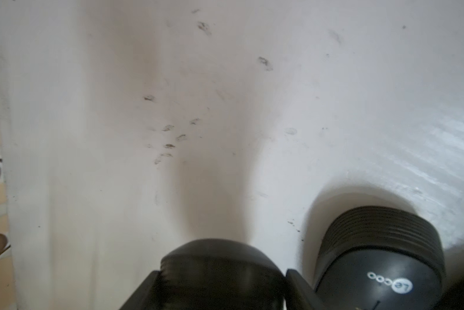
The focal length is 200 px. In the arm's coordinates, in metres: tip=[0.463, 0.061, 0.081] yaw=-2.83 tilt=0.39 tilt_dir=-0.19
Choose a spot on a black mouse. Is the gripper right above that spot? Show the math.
Black mouse: pixel (218, 259)
Where the gripper would land: (221, 283)
Offset right in the image ≈ 0.003 m
Offset up in the image ≈ 0.022 m
Image right, in the arm's axes = (cos(yaw), sin(yaw)) = (cos(-2.83), sin(-2.83)) = (-0.952, -0.307)
Image up, in the arm's axes = (-sin(yaw), cos(yaw)) = (0.307, -0.952)
Move = offset right × image right + offset up × image up = 0.003 × (-0.952, -0.307) + 0.022 × (0.307, -0.952) = (0.004, -0.022) m
Goal = tip + move = (0.463, 0.061) + (0.004, -0.022) = (0.467, 0.039) m
Length of the move = √(0.004² + (-0.022)²) = 0.022 m
Lined up (within 0.02 m)? 0.022 ≥ 0.02, so no
